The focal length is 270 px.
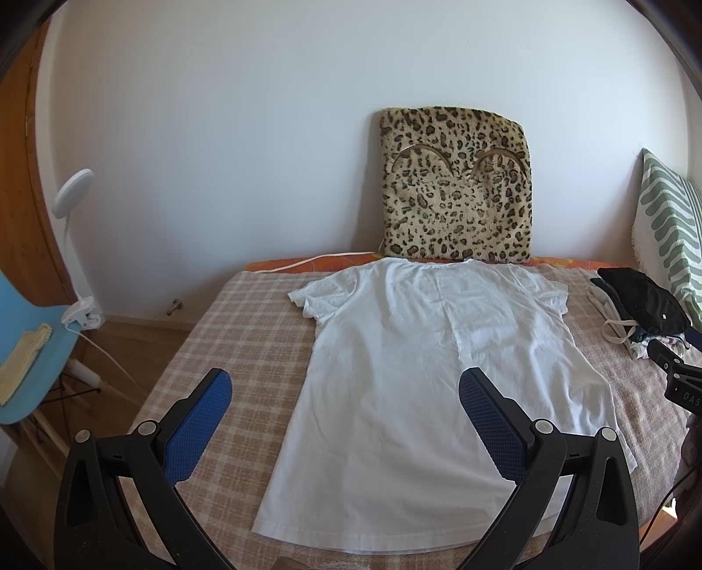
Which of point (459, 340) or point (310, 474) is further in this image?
point (459, 340)

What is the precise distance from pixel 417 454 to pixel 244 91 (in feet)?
2.663

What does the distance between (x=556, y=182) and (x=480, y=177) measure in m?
0.277

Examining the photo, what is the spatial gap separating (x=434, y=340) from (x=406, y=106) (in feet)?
1.701

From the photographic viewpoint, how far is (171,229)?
771 millimetres

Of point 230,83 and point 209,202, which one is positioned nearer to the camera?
point 230,83

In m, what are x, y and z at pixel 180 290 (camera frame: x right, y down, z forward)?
(-0.634, 0.001, 0.910)

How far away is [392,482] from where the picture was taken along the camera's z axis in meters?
0.207

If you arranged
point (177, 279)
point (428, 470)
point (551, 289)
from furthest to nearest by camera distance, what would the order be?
1. point (177, 279)
2. point (551, 289)
3. point (428, 470)

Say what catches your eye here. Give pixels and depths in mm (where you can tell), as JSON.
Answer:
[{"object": "white T-shirt", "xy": [407, 373], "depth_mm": 322}, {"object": "white lamp", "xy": [73, 197]}, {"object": "blue chair", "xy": [52, 358]}, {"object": "checked bedspread", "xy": [246, 333], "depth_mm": 435}, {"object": "leopard-print cushion", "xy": [456, 188], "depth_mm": 540}]

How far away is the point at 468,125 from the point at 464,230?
24.5 centimetres

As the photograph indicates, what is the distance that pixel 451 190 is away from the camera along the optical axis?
1.785 feet

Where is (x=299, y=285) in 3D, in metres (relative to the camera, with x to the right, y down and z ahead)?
(-0.095, -0.010, 0.551)

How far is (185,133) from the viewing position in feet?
1.938

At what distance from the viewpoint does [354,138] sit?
0.576 meters

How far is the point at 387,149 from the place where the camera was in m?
0.537

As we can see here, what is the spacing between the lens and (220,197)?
27.47 inches

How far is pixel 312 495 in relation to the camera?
0.202m
